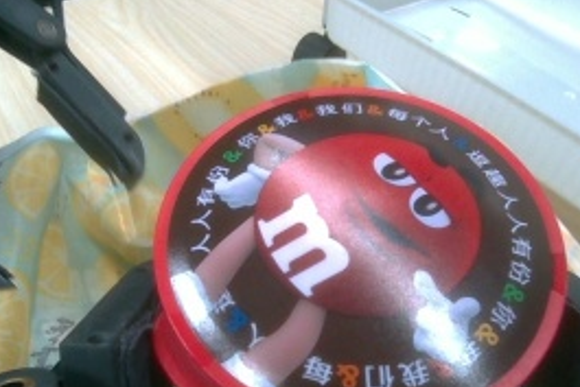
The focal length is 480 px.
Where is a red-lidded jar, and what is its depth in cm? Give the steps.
Position in the image: (360, 259)
Endpoints: (156, 273), (563, 273)
Apparent span = 563 − 156 = 407 px
Physical span ≈ 6.1 cm
Distance = focal length × physical span ÷ apparent span = 480 × 6.1 ÷ 407 = 7.2 cm
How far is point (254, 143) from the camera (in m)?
0.083
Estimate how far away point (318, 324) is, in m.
0.066
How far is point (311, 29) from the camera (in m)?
0.447
